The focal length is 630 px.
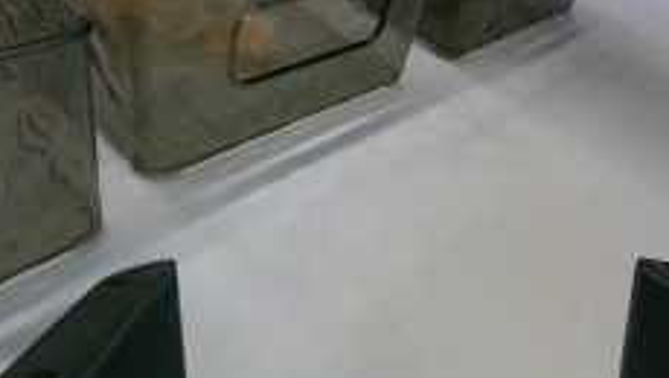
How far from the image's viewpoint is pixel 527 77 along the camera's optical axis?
35.6cm

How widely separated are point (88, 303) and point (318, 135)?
0.658 feet

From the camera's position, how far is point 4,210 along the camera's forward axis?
0.174 metres

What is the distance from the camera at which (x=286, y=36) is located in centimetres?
32.4

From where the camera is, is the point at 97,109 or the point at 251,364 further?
the point at 97,109

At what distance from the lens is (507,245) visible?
249 millimetres

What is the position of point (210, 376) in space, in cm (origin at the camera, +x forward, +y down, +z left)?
(18.1, 5.5, 3.6)

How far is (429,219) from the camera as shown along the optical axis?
0.825 feet

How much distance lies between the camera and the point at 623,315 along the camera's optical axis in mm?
233

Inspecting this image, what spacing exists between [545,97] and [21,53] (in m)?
0.268

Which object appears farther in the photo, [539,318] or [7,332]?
[539,318]

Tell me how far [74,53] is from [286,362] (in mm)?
104

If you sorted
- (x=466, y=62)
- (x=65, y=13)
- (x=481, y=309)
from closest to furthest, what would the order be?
(x=65, y=13)
(x=481, y=309)
(x=466, y=62)

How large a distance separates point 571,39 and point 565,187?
15.8cm

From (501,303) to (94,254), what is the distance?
14.2 centimetres

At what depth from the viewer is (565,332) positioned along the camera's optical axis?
22.1 centimetres

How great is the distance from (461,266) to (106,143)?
143 millimetres

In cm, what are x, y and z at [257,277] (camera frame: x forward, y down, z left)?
(21.2, 3.0, 2.6)

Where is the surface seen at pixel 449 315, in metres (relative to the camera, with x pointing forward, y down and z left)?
(0.216, 0.044, -0.040)

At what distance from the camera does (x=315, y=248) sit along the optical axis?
22.8cm

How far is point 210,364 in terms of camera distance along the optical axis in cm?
18.4

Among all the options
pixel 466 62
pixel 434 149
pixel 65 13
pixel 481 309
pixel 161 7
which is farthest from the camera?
pixel 466 62

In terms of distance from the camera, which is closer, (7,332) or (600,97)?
(7,332)
